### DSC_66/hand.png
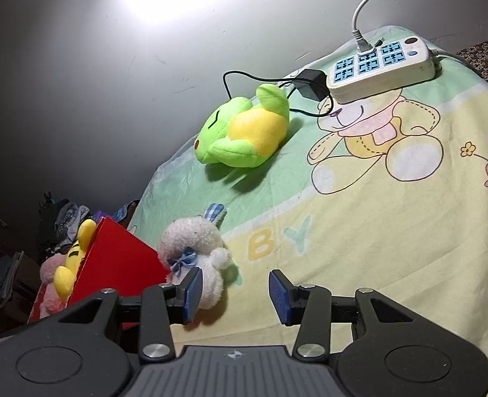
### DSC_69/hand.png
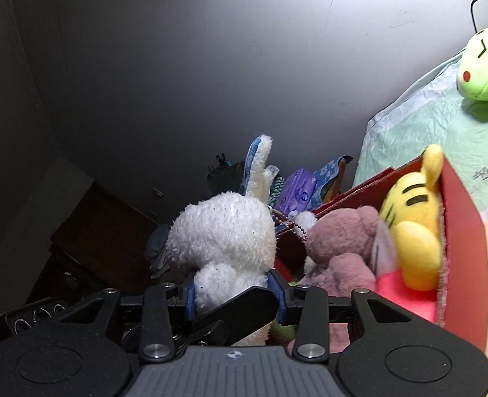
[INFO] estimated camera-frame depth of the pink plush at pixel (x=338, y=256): 7.9 in
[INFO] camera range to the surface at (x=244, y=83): 29.5 in
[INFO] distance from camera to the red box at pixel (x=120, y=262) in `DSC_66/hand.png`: 11.5 in
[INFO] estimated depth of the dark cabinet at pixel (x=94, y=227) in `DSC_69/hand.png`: 91.2 in
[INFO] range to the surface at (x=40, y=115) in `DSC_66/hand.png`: 26.9 in
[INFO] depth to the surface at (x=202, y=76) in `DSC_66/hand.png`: 22.9 in
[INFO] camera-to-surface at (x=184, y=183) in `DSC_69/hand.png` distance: 59.1 in
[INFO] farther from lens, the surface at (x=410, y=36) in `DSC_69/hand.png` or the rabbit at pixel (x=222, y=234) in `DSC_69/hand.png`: the surface at (x=410, y=36) in `DSC_69/hand.png`
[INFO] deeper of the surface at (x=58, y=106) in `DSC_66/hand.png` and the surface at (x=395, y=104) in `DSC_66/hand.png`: the surface at (x=58, y=106) in `DSC_66/hand.png`
